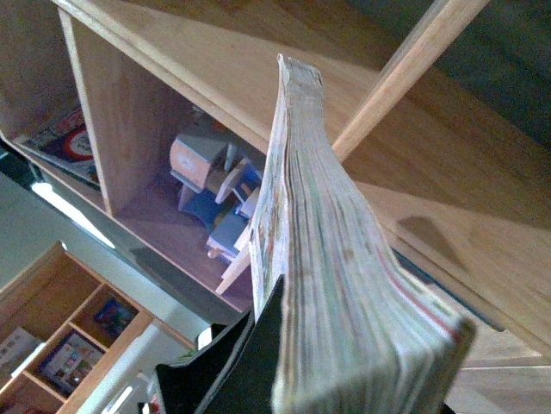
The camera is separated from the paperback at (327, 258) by 8 cm.
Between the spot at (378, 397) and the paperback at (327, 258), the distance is 3 cm.
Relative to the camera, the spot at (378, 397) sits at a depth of 6 cm.
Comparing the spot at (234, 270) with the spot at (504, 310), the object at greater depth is the spot at (234, 270).
